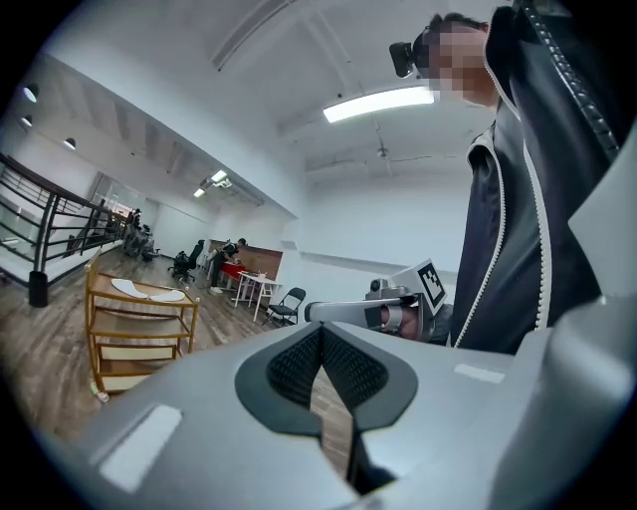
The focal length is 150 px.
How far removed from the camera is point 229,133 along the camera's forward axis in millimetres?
1604

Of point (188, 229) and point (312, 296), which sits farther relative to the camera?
point (188, 229)

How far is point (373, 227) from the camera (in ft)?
7.660

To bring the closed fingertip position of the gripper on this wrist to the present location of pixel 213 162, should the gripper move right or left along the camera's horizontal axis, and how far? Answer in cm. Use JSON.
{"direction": "left", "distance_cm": 146.7}

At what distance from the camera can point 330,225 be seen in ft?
8.956

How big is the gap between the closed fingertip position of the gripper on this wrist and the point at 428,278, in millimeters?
148

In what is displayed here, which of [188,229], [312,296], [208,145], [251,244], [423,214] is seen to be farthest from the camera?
[188,229]

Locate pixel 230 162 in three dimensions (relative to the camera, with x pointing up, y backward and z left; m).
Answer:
(1.204, -1.712, 1.237)

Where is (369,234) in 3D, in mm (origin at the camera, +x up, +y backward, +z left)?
(255, -2339, -790)

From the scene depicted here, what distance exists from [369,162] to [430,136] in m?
1.045

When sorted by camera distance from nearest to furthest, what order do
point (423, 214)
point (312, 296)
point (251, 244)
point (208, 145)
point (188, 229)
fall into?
point (208, 145) < point (423, 214) < point (312, 296) < point (251, 244) < point (188, 229)

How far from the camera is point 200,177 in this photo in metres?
4.326

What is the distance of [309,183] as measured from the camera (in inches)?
122.60

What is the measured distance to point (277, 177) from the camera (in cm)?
241.9

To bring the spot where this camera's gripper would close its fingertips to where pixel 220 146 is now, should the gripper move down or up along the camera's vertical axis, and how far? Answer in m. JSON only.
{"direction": "up", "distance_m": 1.435}

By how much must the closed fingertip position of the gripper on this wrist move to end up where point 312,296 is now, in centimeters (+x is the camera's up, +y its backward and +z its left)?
(-77.8, -253.6, 16.2)

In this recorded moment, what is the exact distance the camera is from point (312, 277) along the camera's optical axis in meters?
2.756

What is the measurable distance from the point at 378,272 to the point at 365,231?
68.8 centimetres

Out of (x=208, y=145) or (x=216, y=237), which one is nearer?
(x=208, y=145)

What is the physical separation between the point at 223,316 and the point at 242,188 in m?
3.261

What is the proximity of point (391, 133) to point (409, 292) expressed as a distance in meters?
2.562

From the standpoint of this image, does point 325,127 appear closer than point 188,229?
Yes

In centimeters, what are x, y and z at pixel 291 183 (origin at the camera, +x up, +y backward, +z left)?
(127.5, -270.6, 56.1)

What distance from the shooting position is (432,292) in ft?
0.532

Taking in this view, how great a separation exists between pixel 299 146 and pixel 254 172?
3.641ft

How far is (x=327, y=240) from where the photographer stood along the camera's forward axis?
268.4cm

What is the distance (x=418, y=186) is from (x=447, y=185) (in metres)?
0.484
